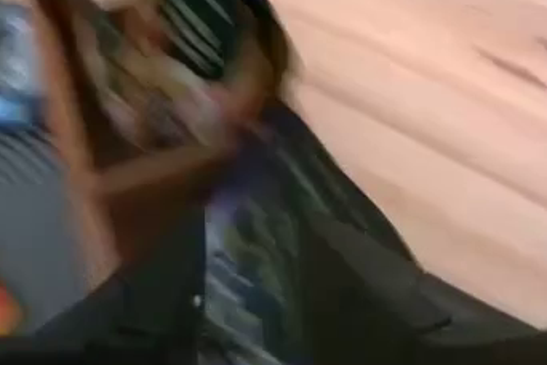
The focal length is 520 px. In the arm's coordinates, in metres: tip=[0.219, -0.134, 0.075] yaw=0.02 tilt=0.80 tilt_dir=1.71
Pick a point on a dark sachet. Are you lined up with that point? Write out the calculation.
Dark sachet: at (250, 284)
Where the gripper would land if lowered vertically: (259, 254)
Gap right in the image ≈ -0.002 m
Gap up in the image ≈ -0.007 m
Image right, in the arm's axes = (cos(yaw), sin(yaw)) = (cos(0.02), sin(0.02)) = (1.000, 0.020)
Image up, in the arm's axes = (-sin(yaw), cos(yaw)) = (-0.020, 1.000)
Move = gap right × image right + gap up × image up = -0.002 × (1.000, 0.020) + (-0.007) × (-0.020, 1.000) = (-0.002, -0.007) m
Target = tip + move = (0.219, -0.134) + (-0.002, -0.007) = (0.217, -0.141) m
Length of the move = √((-0.002)² + (-0.007)²) = 0.007 m
Lined up (within 0.02 m)? 0.007 < 0.02, so yes
